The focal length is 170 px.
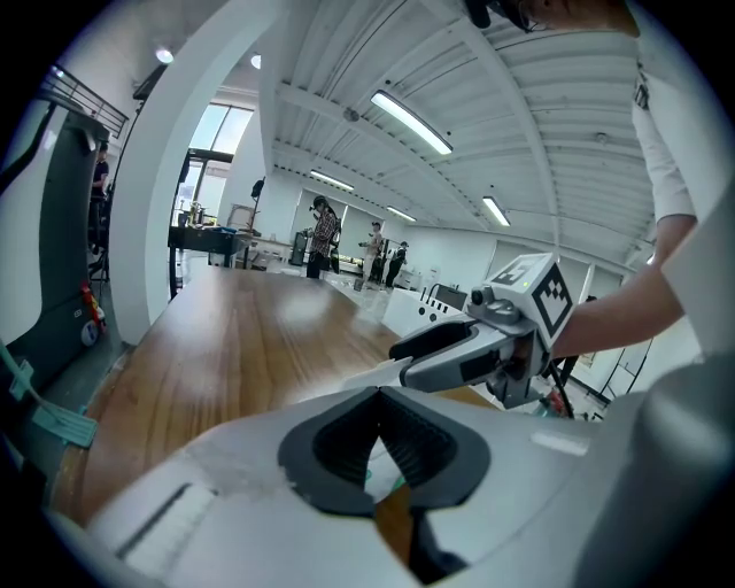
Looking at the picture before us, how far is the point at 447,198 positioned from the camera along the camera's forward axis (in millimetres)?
3554

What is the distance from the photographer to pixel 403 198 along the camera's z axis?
433.8cm

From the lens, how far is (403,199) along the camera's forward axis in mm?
4343

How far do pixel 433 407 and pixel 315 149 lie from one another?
450.8cm

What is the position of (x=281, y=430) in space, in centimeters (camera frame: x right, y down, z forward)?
(-4.2, 6.1, 6.3)

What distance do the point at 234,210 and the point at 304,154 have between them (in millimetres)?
2767

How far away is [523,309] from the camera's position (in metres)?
0.13

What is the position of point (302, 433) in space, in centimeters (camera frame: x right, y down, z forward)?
(-3.1, 6.2, 6.3)

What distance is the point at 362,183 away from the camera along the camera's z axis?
393.6 cm

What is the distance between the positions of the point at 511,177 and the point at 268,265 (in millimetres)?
5224

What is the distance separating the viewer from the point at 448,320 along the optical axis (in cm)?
20.8

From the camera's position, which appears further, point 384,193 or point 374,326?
point 384,193

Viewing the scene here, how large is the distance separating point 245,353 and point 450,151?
2.68 metres

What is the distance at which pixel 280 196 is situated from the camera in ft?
14.23

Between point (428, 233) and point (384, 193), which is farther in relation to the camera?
point (428, 233)

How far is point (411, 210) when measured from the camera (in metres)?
4.69

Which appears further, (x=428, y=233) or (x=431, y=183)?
(x=428, y=233)

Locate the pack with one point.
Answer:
(385,471)
